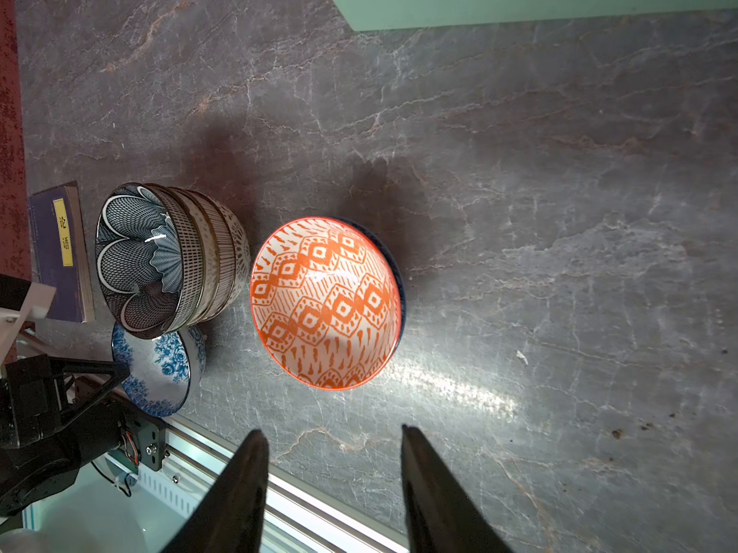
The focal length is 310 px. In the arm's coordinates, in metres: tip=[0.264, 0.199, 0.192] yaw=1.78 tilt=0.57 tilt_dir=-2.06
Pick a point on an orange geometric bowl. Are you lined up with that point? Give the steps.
Orange geometric bowl: at (324, 292)
Going straight down, the gripper lands at: (429, 315)
Offset right in the image ≈ -0.084 m
Offset up in the image ≈ 0.016 m
Image right, in the arm's axes = (cos(yaw), sin(yaw)) = (cos(1.78), sin(1.78)) = (-0.208, 0.978)
Image up, in the arm's axes = (-sin(yaw), cos(yaw)) = (-0.978, -0.208)
Move = offset right × image right + offset up × image up = -0.084 × (-0.208, 0.978) + 0.016 × (-0.978, -0.208) = (0.002, -0.085) m
Goal = tip + move = (0.264, 0.199) + (0.002, -0.085) = (0.266, 0.114) m
Distance to move = √(0.002² + (-0.085)²) = 0.085 m
Lined up (within 0.02 m)? 0.085 ≥ 0.02, so no
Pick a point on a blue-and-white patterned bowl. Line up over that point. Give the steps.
Blue-and-white patterned bowl: at (167, 360)
Going straight down, the gripper lands at: (429, 315)
Offset right in the image ≈ -0.304 m
Offset up in the image ≈ -0.082 m
Image right, in the arm's axes = (cos(yaw), sin(yaw)) = (cos(1.78), sin(1.78)) = (-0.208, 0.978)
Image up, in the arm's axes = (-sin(yaw), cos(yaw)) = (-0.978, -0.208)
Move = offset right × image right + offset up × image up = -0.304 × (-0.208, 0.978) + (-0.082) × (-0.978, -0.208) = (0.143, -0.280) m
Goal = tip + move = (0.264, 0.199) + (0.143, -0.280) = (0.407, -0.081) m
Distance to move = √(0.143² + (-0.280)²) = 0.314 m
Lined up already (within 0.02 m)? 0.314 ≥ 0.02, so no
